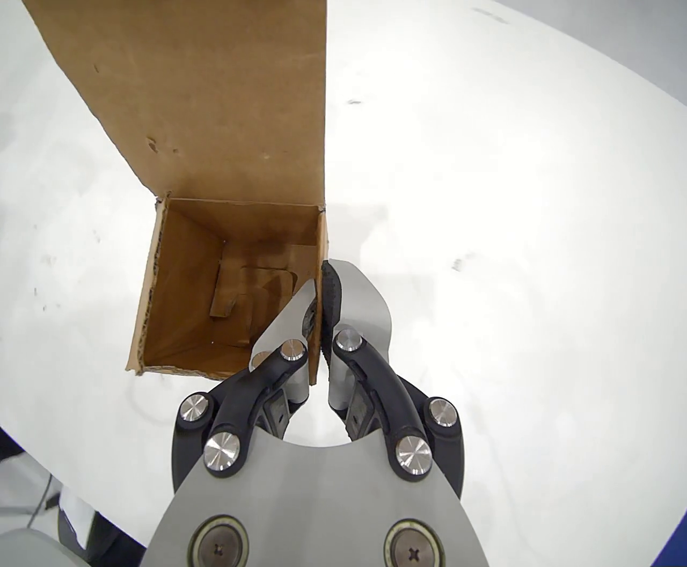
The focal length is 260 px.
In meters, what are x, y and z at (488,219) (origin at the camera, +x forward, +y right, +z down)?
(0.199, 0.133, -0.049)

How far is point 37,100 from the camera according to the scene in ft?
0.836

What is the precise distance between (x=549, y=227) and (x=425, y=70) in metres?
0.167

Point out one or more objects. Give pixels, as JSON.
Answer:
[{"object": "carton", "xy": [182, 278]}]

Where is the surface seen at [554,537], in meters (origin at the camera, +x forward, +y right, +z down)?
(0.185, 0.194, 0.209)

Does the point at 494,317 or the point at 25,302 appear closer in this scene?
the point at 494,317

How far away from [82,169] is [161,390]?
224 mm

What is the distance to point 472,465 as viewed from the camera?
19.6cm

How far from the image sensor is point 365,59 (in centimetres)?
21.3

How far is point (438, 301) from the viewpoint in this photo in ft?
0.665

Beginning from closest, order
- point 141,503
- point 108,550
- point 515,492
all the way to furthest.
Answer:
point 515,492
point 141,503
point 108,550

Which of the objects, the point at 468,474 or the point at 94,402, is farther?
the point at 94,402

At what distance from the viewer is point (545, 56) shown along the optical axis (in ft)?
0.637

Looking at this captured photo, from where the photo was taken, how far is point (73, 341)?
24.0 cm

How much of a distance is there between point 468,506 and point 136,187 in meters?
0.394

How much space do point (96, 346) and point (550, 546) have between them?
16.99 inches

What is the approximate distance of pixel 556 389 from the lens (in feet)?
0.621

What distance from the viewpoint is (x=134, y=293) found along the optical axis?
23.4 cm
